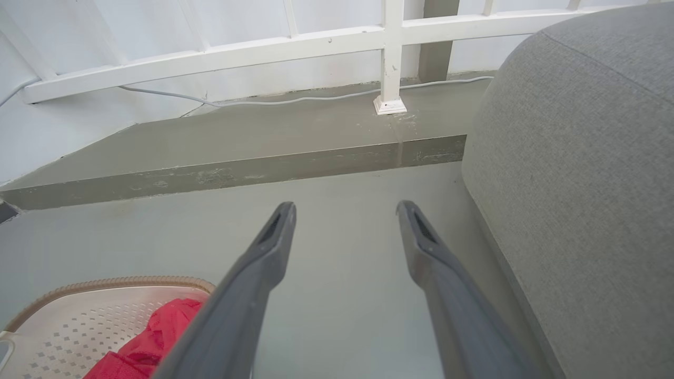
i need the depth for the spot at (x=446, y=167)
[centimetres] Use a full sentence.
The photo places the spot at (x=446, y=167) at a depth of 57.7cm.

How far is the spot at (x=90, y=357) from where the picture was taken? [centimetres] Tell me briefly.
The camera is separated from the spot at (x=90, y=357) by 31.0cm.

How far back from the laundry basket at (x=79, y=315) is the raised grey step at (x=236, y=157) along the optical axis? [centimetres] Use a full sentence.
The distance from the camera to the raised grey step at (x=236, y=157) exceeds that to the laundry basket at (x=79, y=315) by 27.0cm.

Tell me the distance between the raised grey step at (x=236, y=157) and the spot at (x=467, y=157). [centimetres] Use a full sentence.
The distance separating the raised grey step at (x=236, y=157) and the spot at (x=467, y=157) is roughly 45.8cm.

